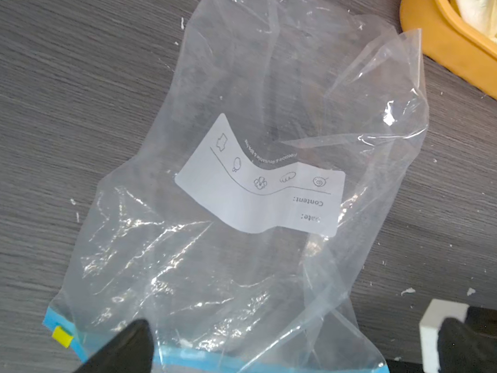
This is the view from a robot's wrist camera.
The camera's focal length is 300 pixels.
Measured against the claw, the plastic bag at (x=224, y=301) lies left.
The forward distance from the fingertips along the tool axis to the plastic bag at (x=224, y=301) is 4.1 inches.
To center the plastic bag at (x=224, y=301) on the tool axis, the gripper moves 2.1 inches to the left and 4.3 inches down.
